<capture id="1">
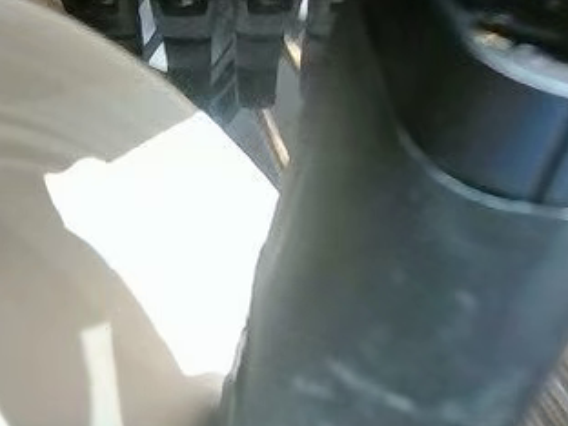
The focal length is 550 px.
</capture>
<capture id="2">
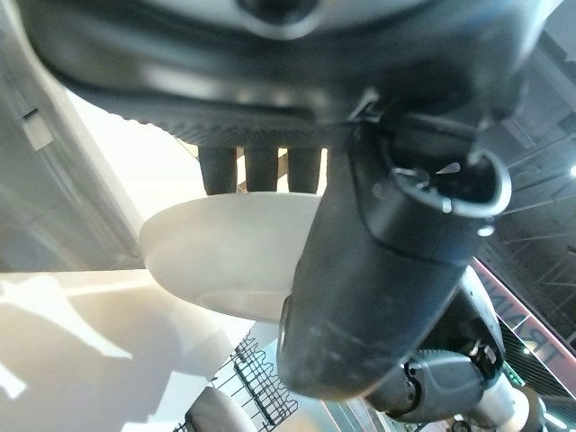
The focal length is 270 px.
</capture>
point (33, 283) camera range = 13.1 centimetres
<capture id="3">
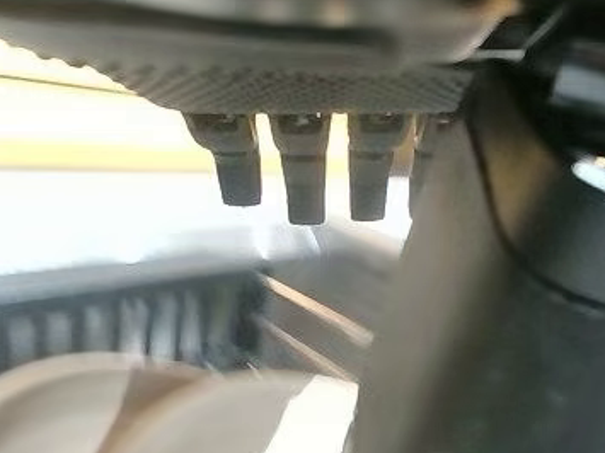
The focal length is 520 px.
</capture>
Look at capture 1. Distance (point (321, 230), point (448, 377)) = 2.3 centimetres
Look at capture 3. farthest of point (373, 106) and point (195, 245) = point (195, 245)
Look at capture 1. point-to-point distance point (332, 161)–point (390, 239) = 1.0 centimetres
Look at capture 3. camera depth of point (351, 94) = 7.3 centimetres
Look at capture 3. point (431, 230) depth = 6.0 centimetres
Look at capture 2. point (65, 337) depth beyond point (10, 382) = 3.2 centimetres
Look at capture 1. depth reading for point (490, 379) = 6.8 centimetres
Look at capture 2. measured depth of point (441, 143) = 6.2 centimetres
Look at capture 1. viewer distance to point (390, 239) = 5.9 centimetres
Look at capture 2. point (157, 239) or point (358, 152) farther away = point (157, 239)
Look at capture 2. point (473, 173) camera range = 6.4 centimetres
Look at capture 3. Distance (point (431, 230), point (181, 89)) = 4.3 centimetres
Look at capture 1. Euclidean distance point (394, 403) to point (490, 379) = 1.2 centimetres
